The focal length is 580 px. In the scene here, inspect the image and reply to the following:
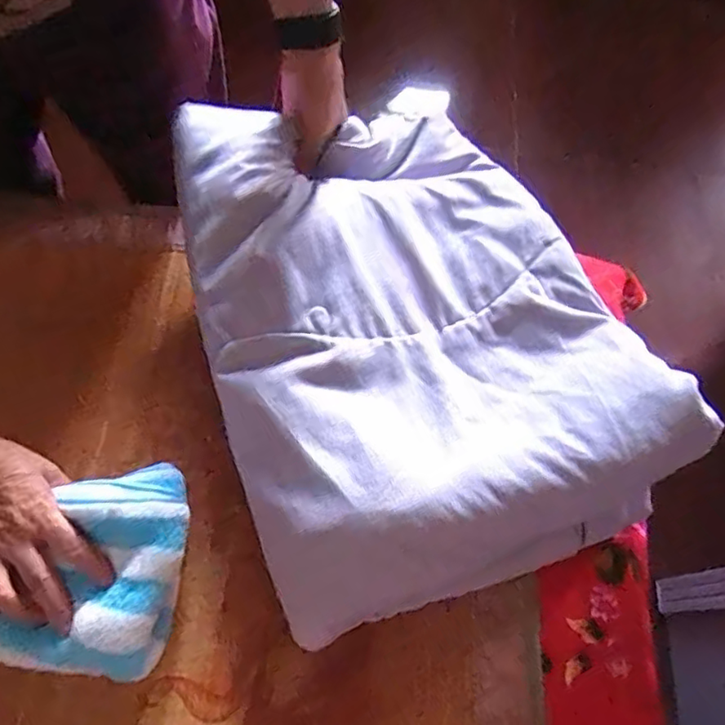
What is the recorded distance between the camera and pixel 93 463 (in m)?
0.532

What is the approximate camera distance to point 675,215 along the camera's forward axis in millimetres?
1434

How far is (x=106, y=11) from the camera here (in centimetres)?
60.7

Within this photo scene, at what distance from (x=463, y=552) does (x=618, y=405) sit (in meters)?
0.158

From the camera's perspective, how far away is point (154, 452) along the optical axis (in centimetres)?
53.6

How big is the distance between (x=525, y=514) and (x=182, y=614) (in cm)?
28.5

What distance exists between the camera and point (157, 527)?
0.448 m

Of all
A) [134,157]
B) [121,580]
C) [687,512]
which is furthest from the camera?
[687,512]

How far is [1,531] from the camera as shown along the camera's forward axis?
44.0cm

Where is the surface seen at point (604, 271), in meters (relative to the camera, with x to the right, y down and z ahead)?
(0.268, -0.101, 0.634)

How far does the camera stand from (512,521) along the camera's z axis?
1.361 feet

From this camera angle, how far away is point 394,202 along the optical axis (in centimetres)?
53.3

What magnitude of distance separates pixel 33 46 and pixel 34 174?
13.0cm

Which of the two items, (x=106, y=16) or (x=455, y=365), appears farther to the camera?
(x=106, y=16)

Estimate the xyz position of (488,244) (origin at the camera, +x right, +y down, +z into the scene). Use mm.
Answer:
(115, -107, 526)

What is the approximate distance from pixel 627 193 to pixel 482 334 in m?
1.218

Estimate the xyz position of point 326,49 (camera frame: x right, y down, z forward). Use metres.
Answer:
(-0.032, -0.279, 0.529)

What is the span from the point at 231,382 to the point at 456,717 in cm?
31.8

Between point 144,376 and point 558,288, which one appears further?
point 144,376

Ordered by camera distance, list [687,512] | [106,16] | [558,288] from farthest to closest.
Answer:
[687,512] > [106,16] > [558,288]

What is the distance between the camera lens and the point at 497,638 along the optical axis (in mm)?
462

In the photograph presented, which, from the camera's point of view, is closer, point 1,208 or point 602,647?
point 602,647

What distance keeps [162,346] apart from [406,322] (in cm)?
25.3
